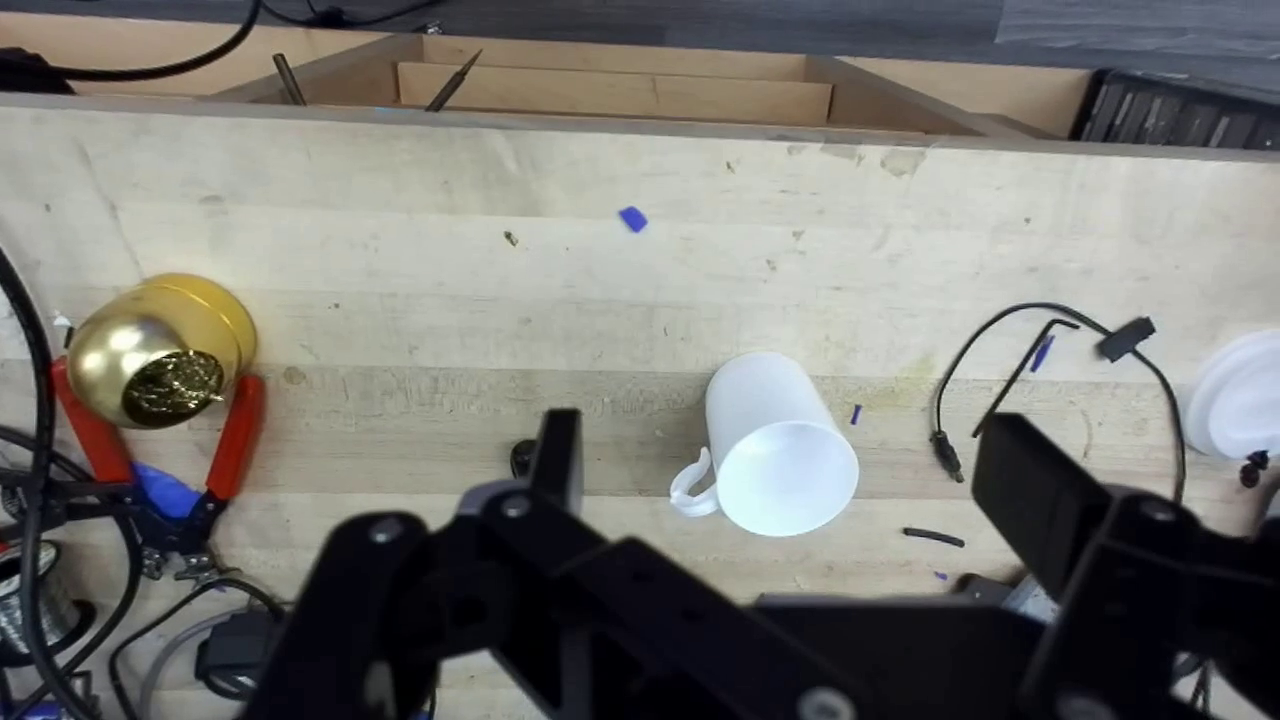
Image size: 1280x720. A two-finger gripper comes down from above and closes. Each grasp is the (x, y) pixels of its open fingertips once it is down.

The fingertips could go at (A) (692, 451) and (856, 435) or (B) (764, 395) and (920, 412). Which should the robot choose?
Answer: A

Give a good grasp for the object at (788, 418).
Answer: [[695, 472], [854, 418]]

